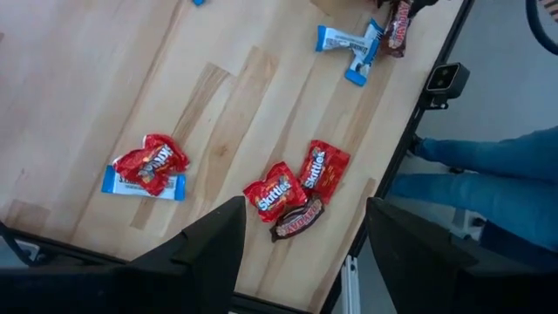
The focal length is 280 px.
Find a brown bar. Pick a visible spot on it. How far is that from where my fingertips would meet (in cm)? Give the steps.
Where the fingertips would meet: pixel (307, 209), depth ≈ 11.0 cm
Brown bar: pixel (296, 223), depth ≈ 39.3 cm
Ahead = object depth - fingertip depth = 39.3 - 11.0 = 28.3 cm
Right of the fingertips ≈ 1.1 cm
Down from the fingertips ≈ 7.0 cm
Straight-line distance = √(ahead² + right² + down²) = √(28.3² + 1.1² + 7.0²) = 29.2 cm
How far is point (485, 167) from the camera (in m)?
0.931
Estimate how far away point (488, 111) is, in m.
1.571
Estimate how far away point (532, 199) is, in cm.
72.3
